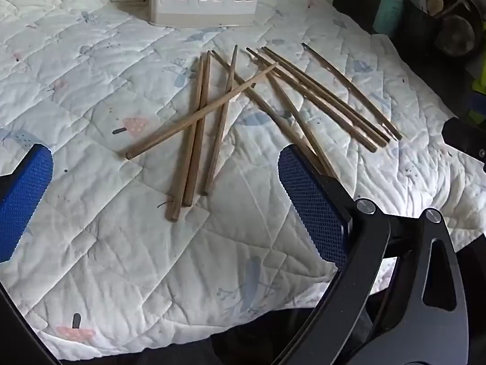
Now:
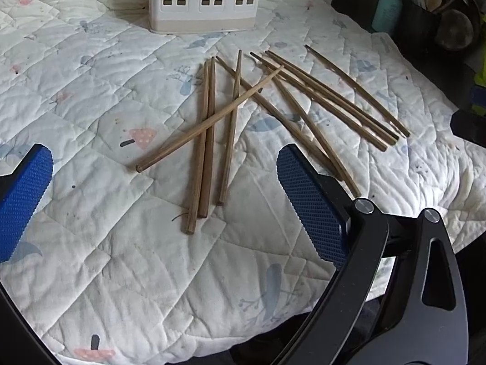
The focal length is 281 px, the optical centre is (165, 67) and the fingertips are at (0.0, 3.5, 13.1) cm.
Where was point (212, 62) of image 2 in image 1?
[207, 56]
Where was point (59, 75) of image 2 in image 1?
[58, 64]
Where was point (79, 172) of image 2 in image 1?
[72, 157]
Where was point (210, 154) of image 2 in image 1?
[199, 145]
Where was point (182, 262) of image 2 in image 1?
[164, 248]
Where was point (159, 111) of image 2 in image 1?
[153, 102]
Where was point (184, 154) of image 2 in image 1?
[173, 144]
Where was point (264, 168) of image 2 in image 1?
[251, 162]
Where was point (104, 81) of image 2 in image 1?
[101, 71]
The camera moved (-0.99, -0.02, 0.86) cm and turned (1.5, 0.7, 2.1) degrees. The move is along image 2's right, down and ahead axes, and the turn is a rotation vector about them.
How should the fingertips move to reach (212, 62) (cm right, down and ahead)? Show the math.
Match in image 1: (207, 56)
Lens distortion: small
Without the rotation = (207, 56) rotated by (-1.5, -0.7, -2.1) degrees = (203, 62)
Shift in x = 203 − 212 = -9 px, too small to triangulate
Depth ≈ 37.9 cm
Right of the camera = (x − centre x) × depth ÷ focal length = (212 − 165) × 37.9 ÷ 281 = 6.3 cm
Down from the camera = (y − centre y) × depth ÷ focal length = (62 − 67) × 37.9 ÷ 281 = -0.7 cm
From the fingertips = (right, down, depth) − fingertips = (6.3, -0.7, 37.9) − (0.0, 3.5, 13.1) = (6.3, -4.2, 24.8) cm
Between the fingers? no
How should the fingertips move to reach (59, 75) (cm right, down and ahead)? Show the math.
Match in image 1: (58, 64)
Lens distortion: small
Without the rotation = (58, 64) rotated by (-1.5, -0.7, -2.1) degrees = (54, 75)
Shift in x = 54 − 59 = -5 px, too small to triangulate
Depth ≈ 34.9 cm
Right of the camera ≈ -13.9 cm
Down from the camera ≈ 1.1 cm
From the fingertips = (right, down, depth) − fingertips = (-13.9, 1.1, 34.9) − (0.0, 3.5, 13.1) = (-13.9, -2.4, 21.8) cm
Between the fingers? no
